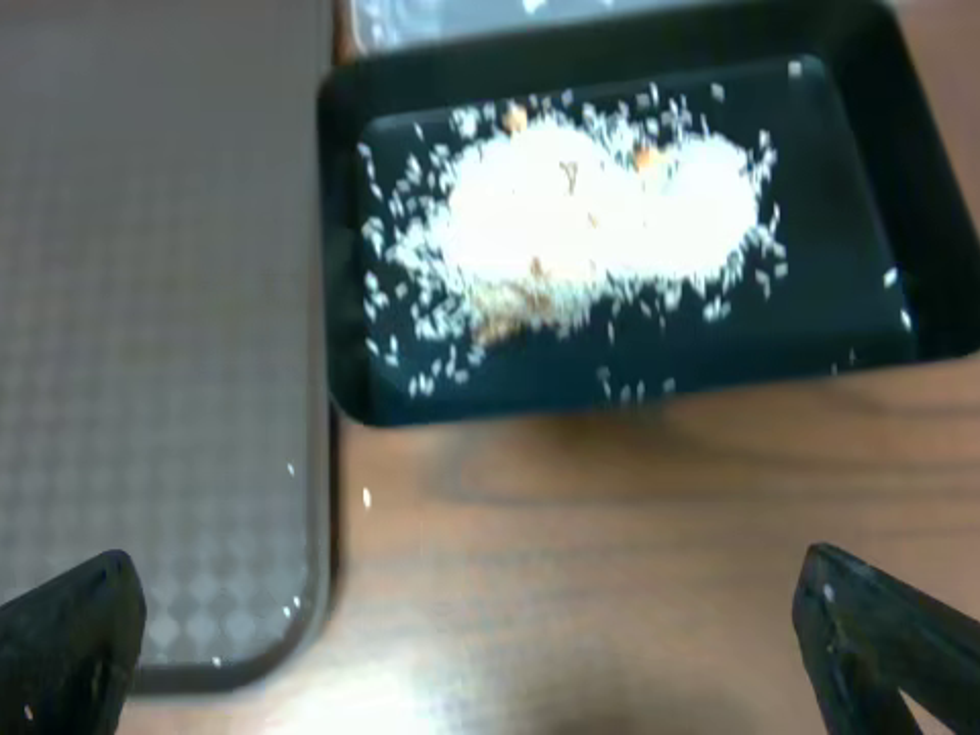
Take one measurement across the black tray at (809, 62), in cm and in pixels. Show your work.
Physical size ~ 27.8 cm
Edge pixels: (326, 251), (949, 164)
Size in the image = sqrt((949 - 326)**2 + (251 - 164)**2) = 629 px
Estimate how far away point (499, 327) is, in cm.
31.4
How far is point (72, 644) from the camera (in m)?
0.080
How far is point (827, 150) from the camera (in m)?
0.322
